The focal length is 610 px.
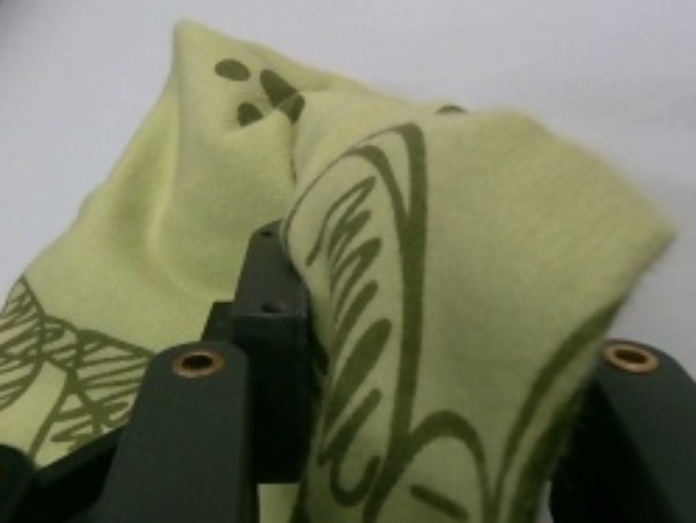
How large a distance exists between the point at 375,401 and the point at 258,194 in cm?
7.3

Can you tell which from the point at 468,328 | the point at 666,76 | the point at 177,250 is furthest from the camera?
the point at 177,250

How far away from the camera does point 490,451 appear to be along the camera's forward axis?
66 millimetres

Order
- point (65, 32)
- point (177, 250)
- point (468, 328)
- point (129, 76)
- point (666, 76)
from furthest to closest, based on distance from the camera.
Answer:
point (65, 32)
point (129, 76)
point (177, 250)
point (666, 76)
point (468, 328)

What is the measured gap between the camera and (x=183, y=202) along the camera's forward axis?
15.4cm

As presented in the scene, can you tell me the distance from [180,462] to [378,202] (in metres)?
0.04

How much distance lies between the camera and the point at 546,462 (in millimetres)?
65

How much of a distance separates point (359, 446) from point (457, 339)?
0.02 meters

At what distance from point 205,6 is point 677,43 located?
169mm

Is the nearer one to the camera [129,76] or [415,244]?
[415,244]

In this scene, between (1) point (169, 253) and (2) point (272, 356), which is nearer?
(2) point (272, 356)

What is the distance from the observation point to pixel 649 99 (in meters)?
0.13

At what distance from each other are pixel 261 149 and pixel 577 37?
0.265 ft

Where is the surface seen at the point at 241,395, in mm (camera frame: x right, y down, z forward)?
(-12, 16, 70)

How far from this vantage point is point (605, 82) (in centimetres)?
13.8

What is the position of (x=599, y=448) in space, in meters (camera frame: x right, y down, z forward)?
(0.029, 0.021, 0.069)

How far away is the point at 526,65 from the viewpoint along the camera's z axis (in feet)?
0.50

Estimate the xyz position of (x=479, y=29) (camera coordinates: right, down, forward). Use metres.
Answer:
(0.035, -0.063, 0.167)

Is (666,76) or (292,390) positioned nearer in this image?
(292,390)

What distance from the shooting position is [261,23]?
213 mm

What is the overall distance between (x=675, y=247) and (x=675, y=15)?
62 millimetres

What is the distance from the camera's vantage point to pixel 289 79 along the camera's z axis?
16.8cm

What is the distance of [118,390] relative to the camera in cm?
13.9
